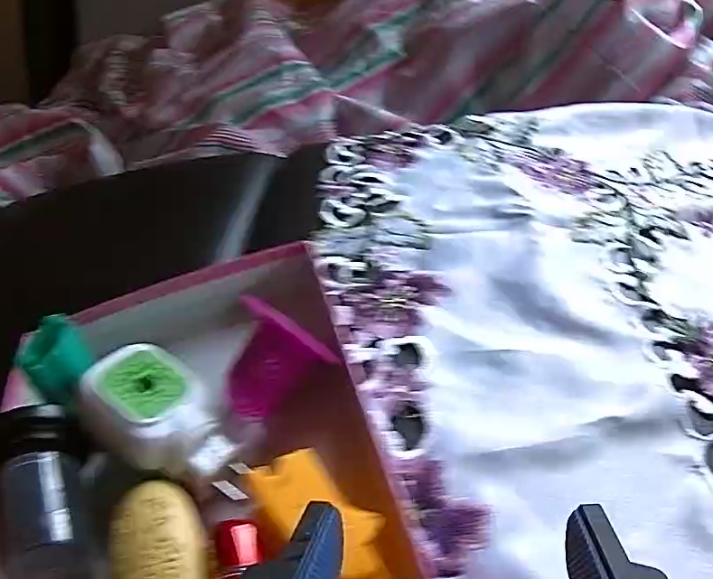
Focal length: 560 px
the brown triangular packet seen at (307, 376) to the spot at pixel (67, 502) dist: brown triangular packet not visible
depth at the spot at pixel (183, 244): 412 mm
